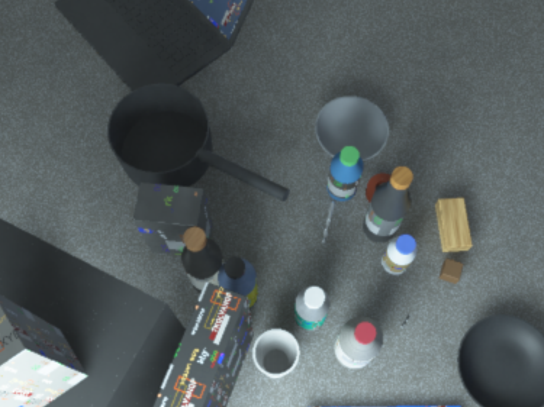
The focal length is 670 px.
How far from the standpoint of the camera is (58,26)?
1.32 m

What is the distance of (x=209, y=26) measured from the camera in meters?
1.31

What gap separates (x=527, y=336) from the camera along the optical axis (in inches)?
42.96

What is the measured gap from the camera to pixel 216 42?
4.252ft

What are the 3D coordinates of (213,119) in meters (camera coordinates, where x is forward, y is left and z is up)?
(1.253, 0.107, 0.156)

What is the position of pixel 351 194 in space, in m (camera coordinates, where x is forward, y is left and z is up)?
(1.176, -0.141, 0.015)

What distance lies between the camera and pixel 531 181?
3.958 ft

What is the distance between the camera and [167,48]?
4.241 ft

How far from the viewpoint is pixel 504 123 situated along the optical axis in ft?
4.09

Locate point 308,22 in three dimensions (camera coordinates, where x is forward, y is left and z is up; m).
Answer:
(1.328, -0.073, 0.360)

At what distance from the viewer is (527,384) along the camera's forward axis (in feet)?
3.53

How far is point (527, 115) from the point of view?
4.115 feet
